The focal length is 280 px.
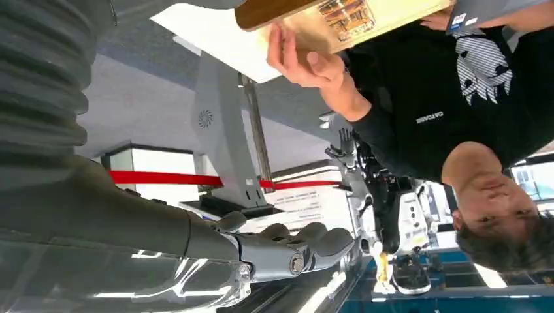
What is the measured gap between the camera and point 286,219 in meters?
8.392

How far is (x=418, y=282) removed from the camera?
182.1 cm

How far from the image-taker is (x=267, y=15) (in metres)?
0.175

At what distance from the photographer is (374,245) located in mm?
1744

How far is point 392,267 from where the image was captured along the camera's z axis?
1873 mm

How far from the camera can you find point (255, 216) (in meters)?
1.286
